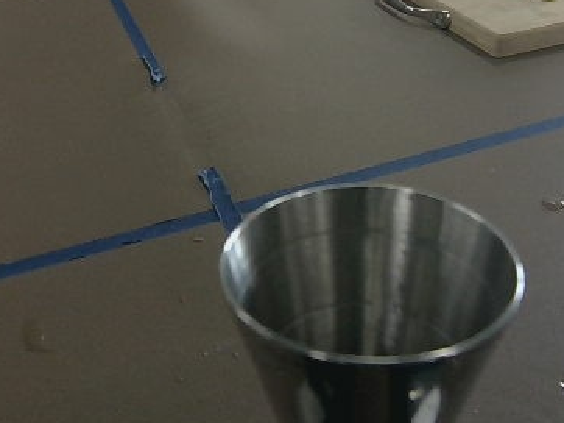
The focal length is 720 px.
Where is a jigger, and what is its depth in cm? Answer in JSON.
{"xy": [373, 297], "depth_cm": 19.1}
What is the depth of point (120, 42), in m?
0.539
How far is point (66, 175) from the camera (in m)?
0.382
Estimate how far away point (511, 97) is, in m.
0.435
